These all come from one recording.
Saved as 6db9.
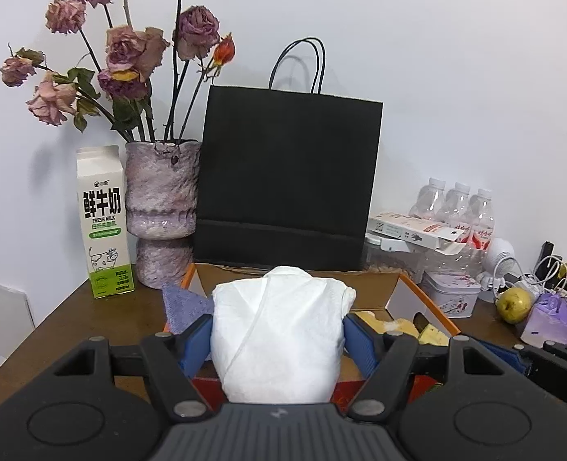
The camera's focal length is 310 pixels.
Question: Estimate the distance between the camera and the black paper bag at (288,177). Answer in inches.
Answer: 16.8 inches.

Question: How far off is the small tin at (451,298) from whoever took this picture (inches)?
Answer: 17.8 inches.

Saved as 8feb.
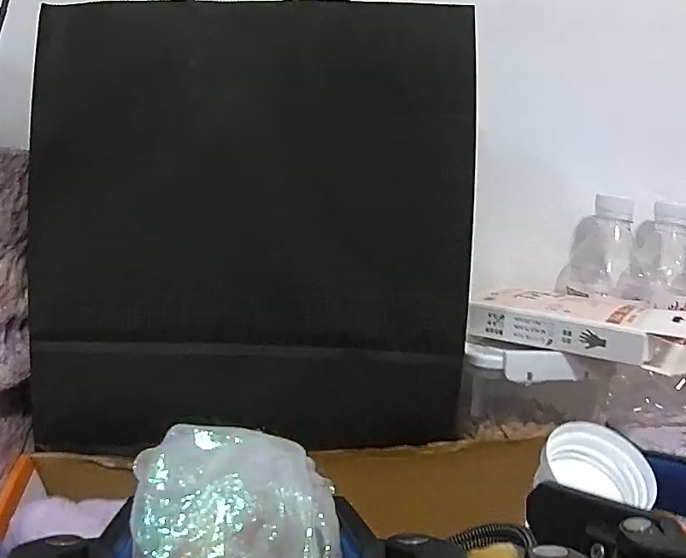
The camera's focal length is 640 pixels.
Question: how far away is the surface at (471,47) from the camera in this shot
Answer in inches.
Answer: 13.2 inches.

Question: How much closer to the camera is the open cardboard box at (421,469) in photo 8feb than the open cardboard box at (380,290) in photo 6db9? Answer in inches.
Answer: 4.0 inches.

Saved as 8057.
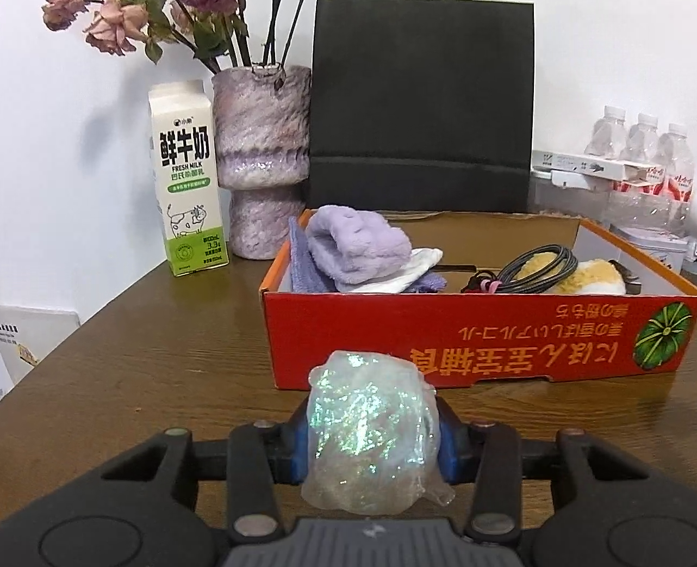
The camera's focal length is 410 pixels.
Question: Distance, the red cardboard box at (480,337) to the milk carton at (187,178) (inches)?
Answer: 14.3 inches.

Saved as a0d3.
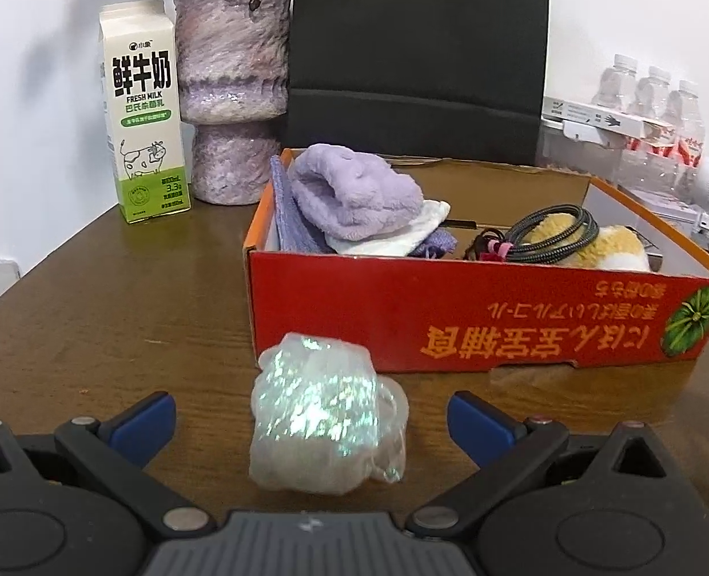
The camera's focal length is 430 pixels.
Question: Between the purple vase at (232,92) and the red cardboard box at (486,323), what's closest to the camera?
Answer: The red cardboard box.

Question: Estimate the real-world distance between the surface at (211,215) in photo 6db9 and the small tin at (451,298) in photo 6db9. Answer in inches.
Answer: 16.3 inches.

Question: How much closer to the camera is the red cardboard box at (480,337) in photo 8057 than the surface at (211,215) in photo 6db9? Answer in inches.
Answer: 8.0 inches.

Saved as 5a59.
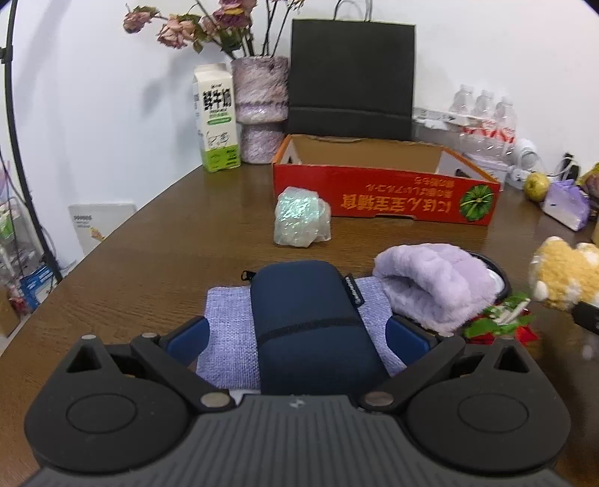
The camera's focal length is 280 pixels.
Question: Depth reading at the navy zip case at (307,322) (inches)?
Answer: 6.4 inches.

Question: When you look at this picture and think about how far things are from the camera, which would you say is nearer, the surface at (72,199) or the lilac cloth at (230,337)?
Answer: The lilac cloth at (230,337).

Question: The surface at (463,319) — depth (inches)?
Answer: 6.3 inches.

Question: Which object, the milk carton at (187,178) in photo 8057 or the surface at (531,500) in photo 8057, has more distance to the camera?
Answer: The milk carton at (187,178) in photo 8057.

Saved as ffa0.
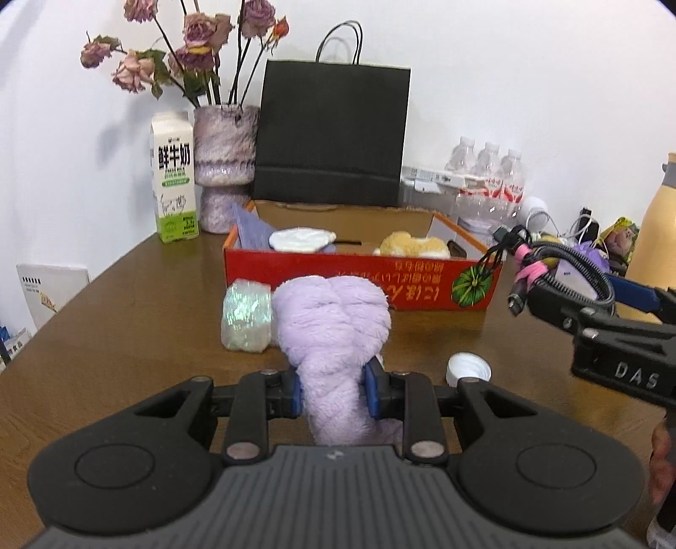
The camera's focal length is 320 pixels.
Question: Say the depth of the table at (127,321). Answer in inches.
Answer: 11.5 inches.

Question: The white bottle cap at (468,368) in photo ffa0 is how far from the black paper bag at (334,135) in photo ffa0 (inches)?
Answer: 16.5 inches.

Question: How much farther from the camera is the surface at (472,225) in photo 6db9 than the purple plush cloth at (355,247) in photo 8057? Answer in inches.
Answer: 9.3 inches.

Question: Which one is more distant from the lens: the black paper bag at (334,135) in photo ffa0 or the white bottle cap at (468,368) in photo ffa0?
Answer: The black paper bag.

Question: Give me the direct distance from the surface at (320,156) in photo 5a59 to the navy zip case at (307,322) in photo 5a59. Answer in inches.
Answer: 17.2 inches.

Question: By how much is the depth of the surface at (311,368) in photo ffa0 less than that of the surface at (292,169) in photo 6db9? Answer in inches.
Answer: 12.1 inches.

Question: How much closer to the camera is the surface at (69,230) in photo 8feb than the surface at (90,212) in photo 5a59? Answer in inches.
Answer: 21.3 inches.

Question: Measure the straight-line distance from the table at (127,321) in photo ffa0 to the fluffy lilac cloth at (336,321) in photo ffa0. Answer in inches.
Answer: 11.2 inches.

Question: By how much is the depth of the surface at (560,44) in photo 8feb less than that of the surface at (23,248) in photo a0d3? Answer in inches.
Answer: 5.4 inches.

